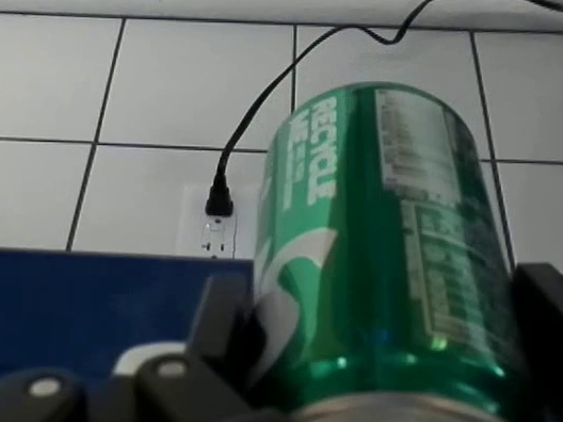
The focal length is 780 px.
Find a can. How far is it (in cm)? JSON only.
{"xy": [390, 366], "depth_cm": 13.2}
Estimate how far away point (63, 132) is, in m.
0.800
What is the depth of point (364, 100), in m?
0.193
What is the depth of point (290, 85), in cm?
84.1
